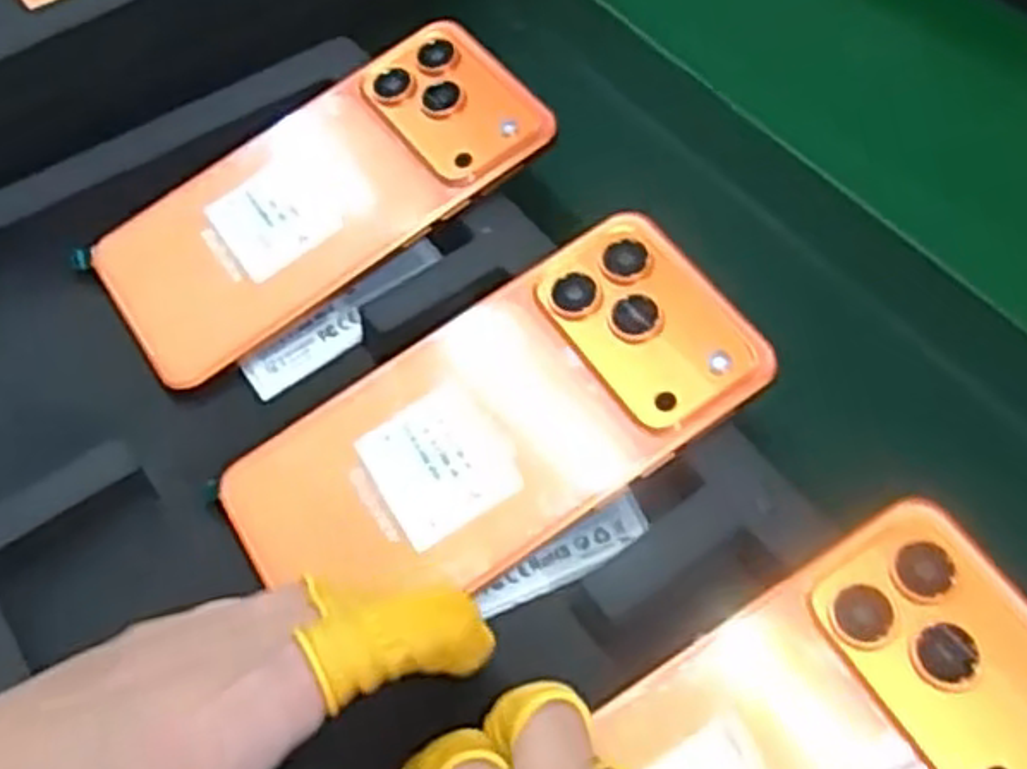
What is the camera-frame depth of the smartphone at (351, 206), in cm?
38.2
